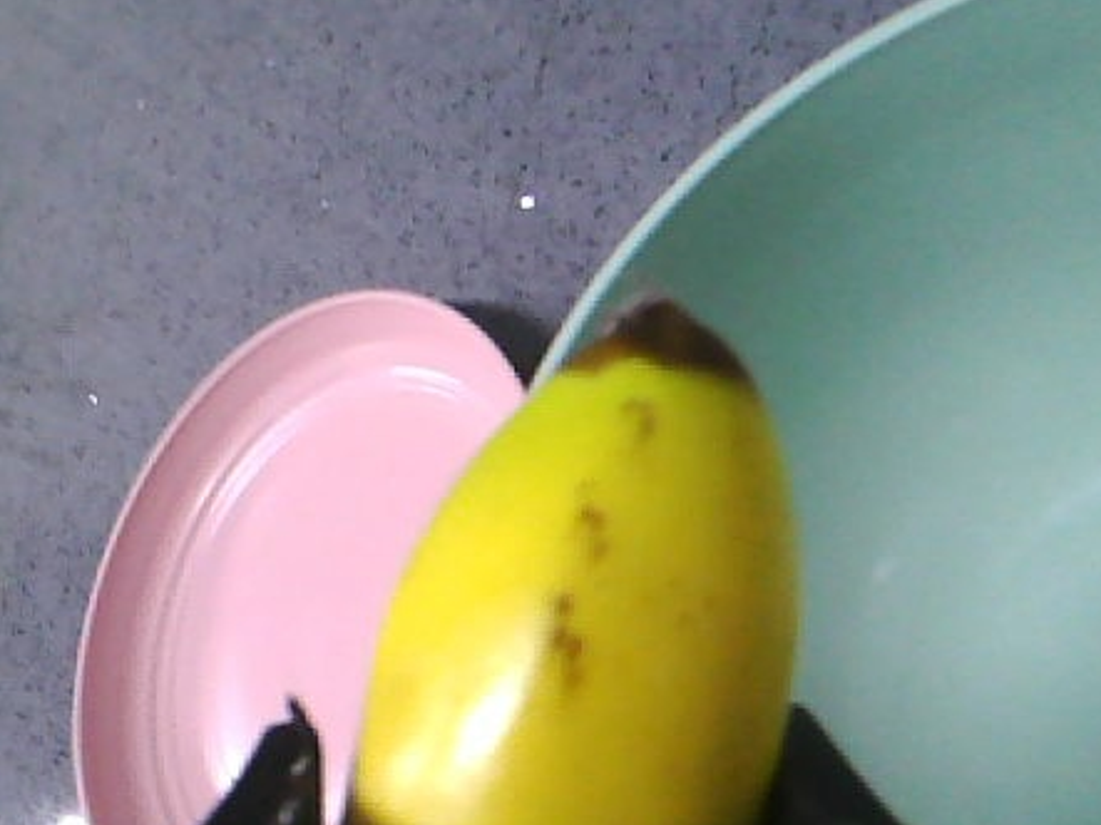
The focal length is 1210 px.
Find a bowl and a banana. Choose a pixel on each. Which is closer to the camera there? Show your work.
Bowl: pixel (980, 247), depth ≈ 21.5 cm
Banana: pixel (577, 701), depth ≈ 8.5 cm
Compare the depths: 8.5 < 21.5
Answer: banana
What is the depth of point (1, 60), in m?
0.707
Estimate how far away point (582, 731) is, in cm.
8.5
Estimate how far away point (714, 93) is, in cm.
34.7
